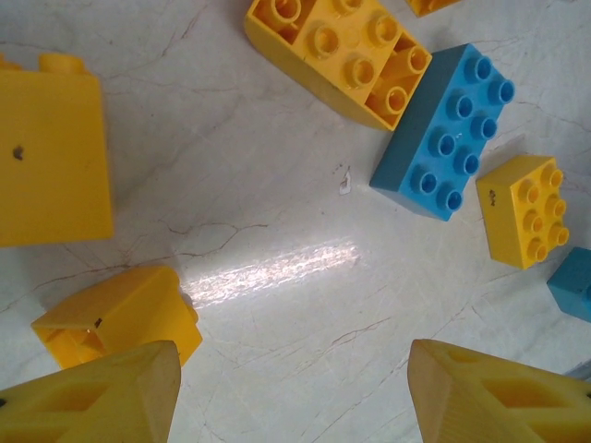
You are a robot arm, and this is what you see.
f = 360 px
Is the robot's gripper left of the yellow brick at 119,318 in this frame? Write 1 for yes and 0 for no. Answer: 0
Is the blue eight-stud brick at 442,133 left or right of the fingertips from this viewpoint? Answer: Right
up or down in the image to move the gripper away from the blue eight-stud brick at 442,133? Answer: Down
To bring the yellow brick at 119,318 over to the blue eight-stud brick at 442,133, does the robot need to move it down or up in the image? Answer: Up
